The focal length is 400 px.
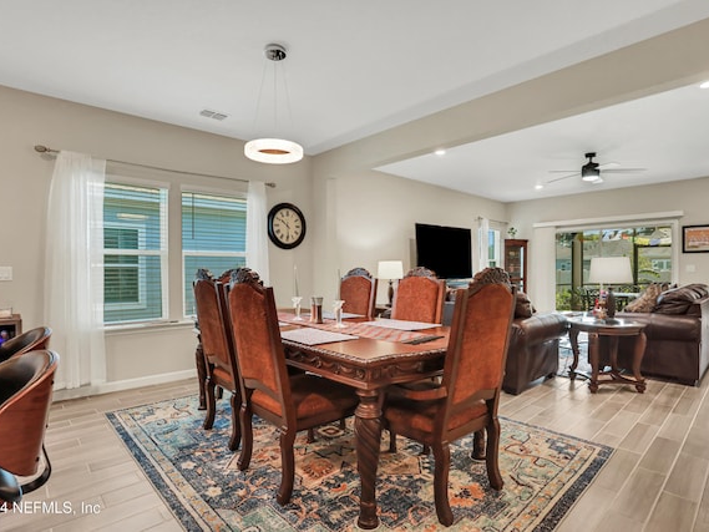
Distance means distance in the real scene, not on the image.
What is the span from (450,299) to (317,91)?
2.40 metres

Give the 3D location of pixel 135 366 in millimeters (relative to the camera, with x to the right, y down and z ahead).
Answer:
(-2157, 993, 4007)

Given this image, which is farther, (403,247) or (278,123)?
(403,247)

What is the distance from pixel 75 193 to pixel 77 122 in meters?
0.67

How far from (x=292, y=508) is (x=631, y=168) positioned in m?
6.54

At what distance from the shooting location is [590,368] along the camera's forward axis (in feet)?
15.4

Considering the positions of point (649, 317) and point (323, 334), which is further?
point (649, 317)

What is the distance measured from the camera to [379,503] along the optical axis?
2.00 meters

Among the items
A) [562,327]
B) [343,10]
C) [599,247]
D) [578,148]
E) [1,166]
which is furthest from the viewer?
[599,247]

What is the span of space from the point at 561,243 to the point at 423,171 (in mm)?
4216

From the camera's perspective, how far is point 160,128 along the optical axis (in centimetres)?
414

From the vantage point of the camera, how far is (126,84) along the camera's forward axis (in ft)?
10.8

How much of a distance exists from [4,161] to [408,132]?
3.52 m

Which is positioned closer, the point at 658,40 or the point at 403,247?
the point at 658,40

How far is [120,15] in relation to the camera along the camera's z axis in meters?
2.42

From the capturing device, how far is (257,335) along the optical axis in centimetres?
205

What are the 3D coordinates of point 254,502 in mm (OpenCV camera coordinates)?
(-497, 1182, 2023)

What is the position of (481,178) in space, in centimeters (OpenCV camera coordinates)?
(213, -146, 671)

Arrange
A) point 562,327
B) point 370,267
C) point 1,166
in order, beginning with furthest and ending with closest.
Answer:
point 370,267, point 562,327, point 1,166

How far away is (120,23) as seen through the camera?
8.18 feet

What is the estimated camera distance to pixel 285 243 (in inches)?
199

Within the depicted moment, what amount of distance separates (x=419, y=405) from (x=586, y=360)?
412 centimetres

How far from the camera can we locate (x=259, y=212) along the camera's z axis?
4.71 metres
